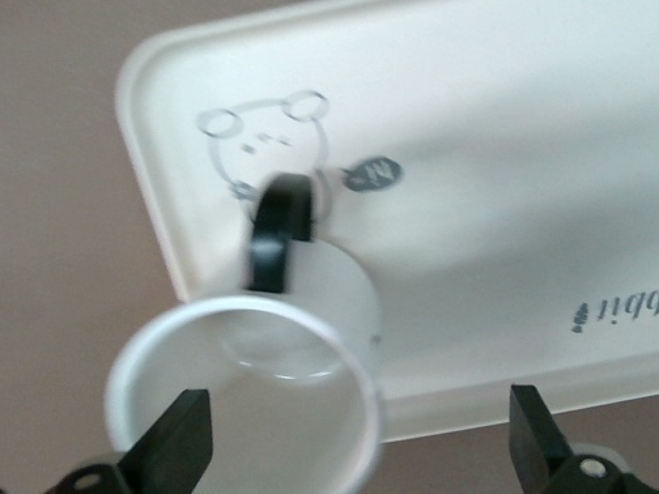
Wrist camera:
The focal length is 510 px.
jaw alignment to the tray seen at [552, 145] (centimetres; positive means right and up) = (9, 8)
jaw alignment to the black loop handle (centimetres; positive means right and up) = (-3, 6)
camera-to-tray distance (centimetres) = 24
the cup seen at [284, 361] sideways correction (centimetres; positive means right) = -5
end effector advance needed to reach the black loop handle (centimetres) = 2
